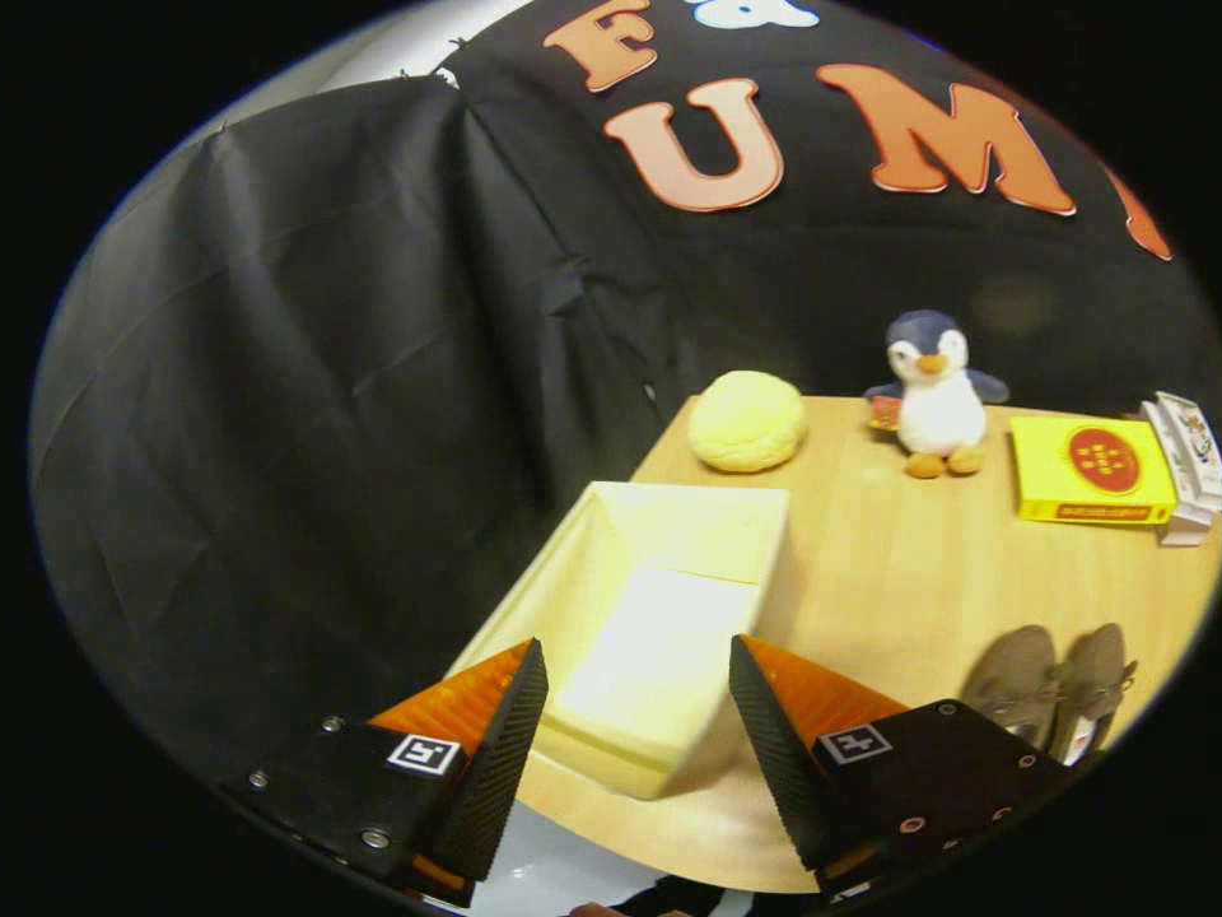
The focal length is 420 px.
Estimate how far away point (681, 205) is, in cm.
64.7
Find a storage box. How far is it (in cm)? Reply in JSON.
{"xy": [642, 587], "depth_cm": 46.5}
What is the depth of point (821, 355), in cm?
73.2
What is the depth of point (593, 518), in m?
0.421
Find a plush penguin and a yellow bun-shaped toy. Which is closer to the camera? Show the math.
Plush penguin: pixel (941, 390), depth ≈ 39.3 cm
Yellow bun-shaped toy: pixel (749, 422), depth ≈ 51.8 cm
Depths: 39.3 < 51.8
Closer to the camera: plush penguin
